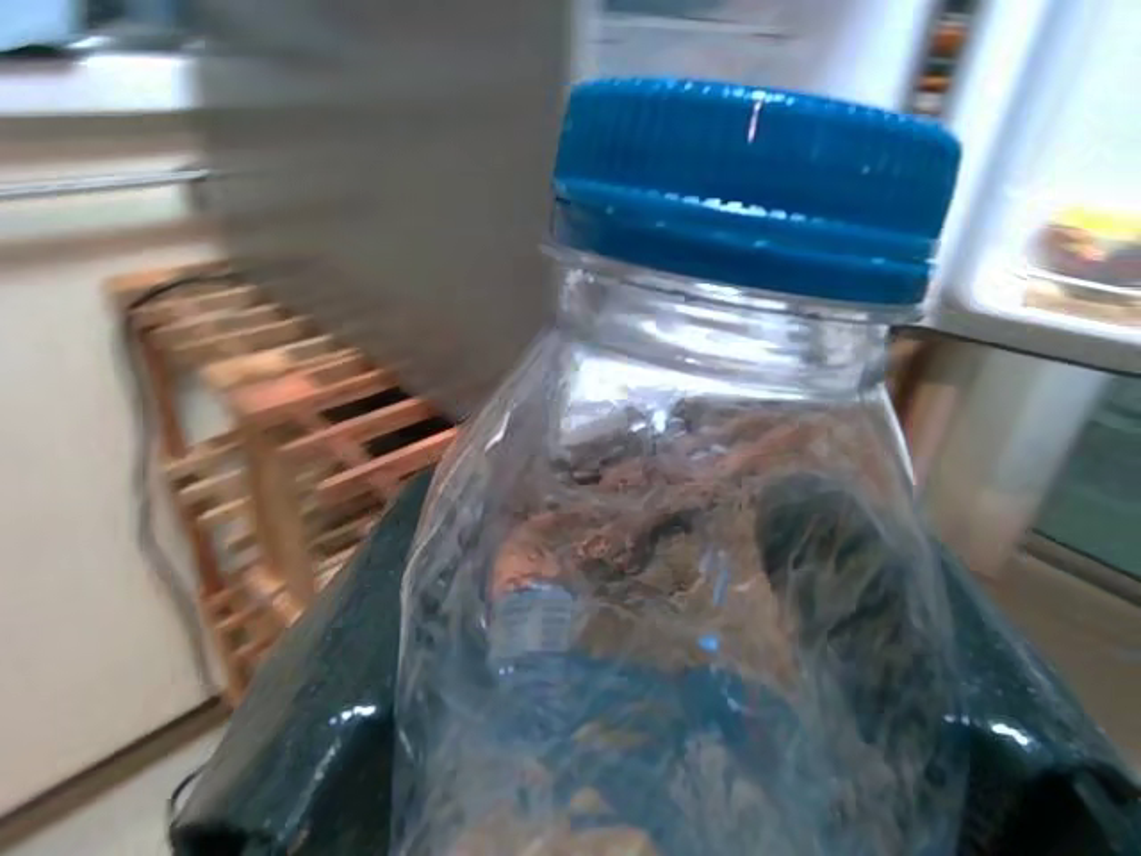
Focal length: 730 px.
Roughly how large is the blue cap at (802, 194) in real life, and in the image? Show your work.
True size ≈ 3.5 cm
Edges: (558, 158), (944, 215)
Size in pixels = sqrt((944 - 558)^2 + (215 - 158)^2) = 390 px
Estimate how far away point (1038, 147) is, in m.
0.49
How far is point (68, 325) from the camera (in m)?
0.60
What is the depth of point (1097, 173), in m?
0.48
